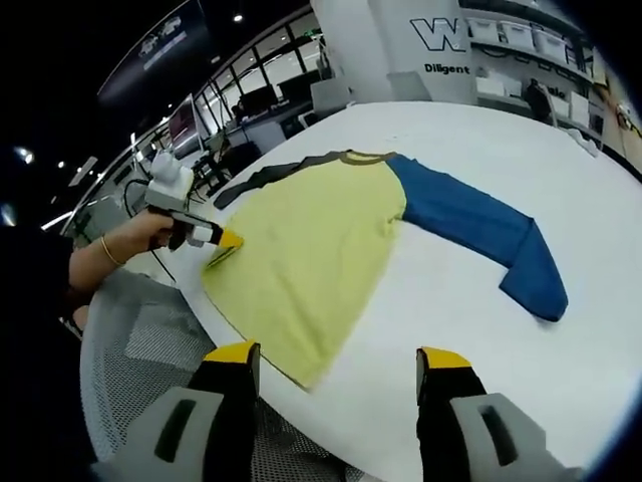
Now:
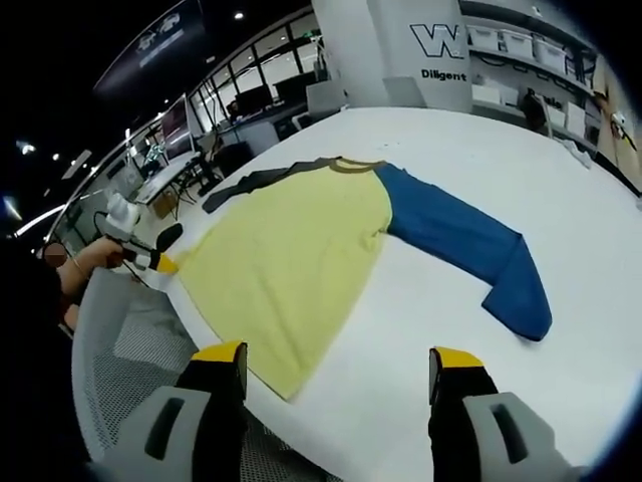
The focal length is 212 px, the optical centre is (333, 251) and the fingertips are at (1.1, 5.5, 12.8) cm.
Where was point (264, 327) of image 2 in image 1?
[283, 320]
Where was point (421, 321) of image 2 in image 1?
[440, 305]
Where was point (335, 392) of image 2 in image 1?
[355, 380]
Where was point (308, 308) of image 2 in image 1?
[327, 297]
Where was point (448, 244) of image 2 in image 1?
[463, 229]
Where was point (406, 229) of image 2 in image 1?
[421, 216]
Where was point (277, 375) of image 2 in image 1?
[296, 365]
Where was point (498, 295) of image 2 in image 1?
[514, 277]
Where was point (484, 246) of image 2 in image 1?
[497, 230]
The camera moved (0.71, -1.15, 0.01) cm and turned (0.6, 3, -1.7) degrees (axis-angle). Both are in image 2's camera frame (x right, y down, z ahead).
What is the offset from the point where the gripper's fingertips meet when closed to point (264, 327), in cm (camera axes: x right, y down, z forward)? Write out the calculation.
In image 1: (283, 320)
Lens distortion: small
Without the rotation = (283, 320) rotated by (-0.6, -3, 1.7) degrees = (269, 322)
Disparity in x = 269 - 264 = 5 px, too small to triangulate
Depth: about 22.5 cm
Right of the camera: about -8.0 cm
Down from the camera: about 8.8 cm
From the fingertips = (right, down, depth) - fingertips = (-8.0, 8.8, 22.5) - (1.1, 5.5, 12.8) = (-9.1, 3.3, 9.7) cm
Between the fingers? no
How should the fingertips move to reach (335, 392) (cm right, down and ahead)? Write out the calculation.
In image 1: (355, 380)
Lens distortion: too large to triangulate
Depth: about 16.3 cm
Right of the camera: about 0.2 cm
Down from the camera: about 12.8 cm
From the fingertips = (right, down, depth) - fingertips = (0.2, 12.8, 16.3) - (1.1, 5.5, 12.8) = (-0.9, 7.3, 3.5) cm
Between the fingers? no
